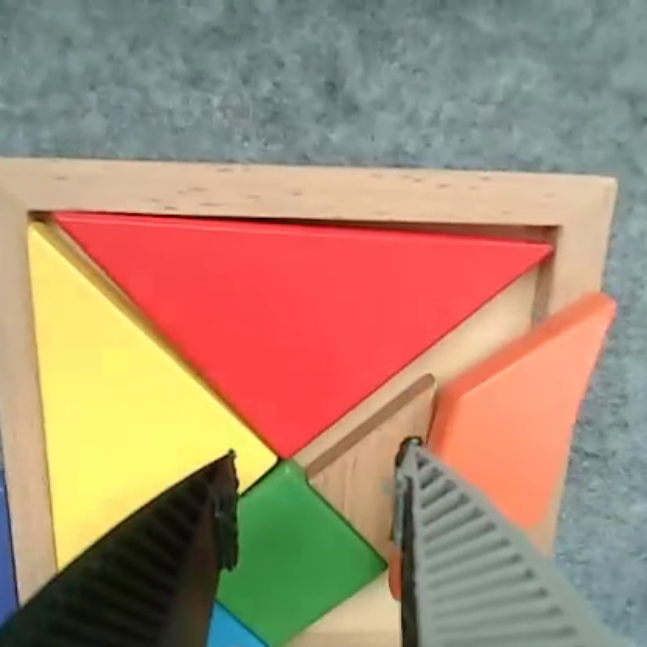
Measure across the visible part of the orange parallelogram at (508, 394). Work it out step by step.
Real span ≈ 2.6 cm
Edge pixels: (455, 379), (577, 414)
Apparent span = √((577 - 455)² + (414 - 379)²) = 127 px
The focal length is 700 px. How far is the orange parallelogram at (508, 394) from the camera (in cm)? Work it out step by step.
Distance from the camera = focal length · real span / apparent span = 700 · 2.6 / 127 = 14.3 cm
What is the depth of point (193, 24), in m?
0.130
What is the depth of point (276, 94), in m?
0.134
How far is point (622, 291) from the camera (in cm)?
14.7
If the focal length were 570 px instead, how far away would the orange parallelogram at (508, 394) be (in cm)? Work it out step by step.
Distance from the camera = focal length · real span / apparent span = 570 · 2.6 / 127 = 11.7 cm
